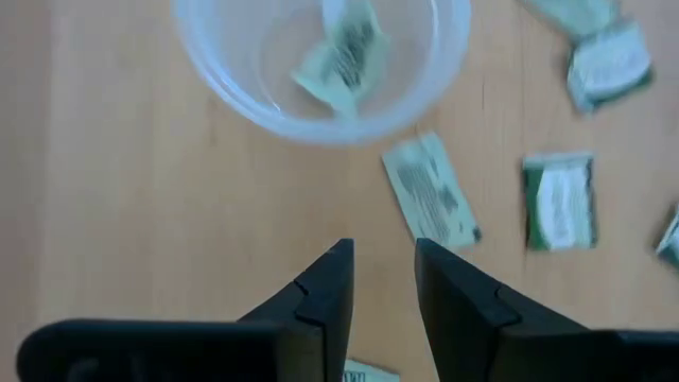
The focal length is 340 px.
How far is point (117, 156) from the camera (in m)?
0.159
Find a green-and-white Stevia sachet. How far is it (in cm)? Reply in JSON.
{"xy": [557, 173], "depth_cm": 18.4}
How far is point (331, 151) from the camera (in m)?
0.171
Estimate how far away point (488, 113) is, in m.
0.183
